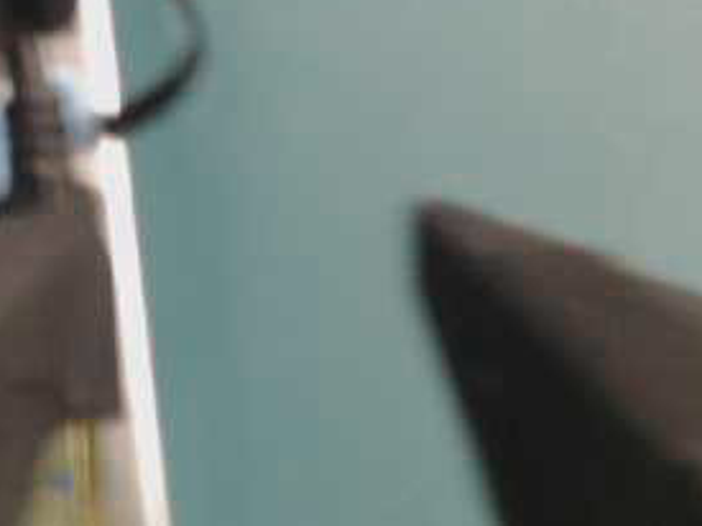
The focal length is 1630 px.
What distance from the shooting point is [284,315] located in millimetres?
239

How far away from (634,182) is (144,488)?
94 mm

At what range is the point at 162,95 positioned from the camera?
7.65 inches

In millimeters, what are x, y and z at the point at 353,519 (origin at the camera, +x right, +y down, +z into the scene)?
(0, 36, 232)

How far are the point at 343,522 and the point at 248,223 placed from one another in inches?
1.80

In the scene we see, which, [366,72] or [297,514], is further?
[366,72]

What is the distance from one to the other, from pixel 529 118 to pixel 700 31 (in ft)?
0.11

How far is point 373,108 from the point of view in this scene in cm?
25.0

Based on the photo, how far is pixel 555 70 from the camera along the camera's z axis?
25.6 centimetres

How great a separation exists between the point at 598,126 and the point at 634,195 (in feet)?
0.04

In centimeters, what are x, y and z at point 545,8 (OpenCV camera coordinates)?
(3.1, -4.0, 25.9)

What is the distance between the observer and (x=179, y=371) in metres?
0.23

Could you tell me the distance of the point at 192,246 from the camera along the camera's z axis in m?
0.24

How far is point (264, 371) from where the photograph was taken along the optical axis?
237 mm

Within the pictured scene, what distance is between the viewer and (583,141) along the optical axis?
0.831 ft

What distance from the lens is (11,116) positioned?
181mm

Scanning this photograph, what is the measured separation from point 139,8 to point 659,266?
89 mm

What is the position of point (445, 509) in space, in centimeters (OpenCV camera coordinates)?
(1.3, 3.5, 23.5)

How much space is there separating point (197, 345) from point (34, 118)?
6.4 cm
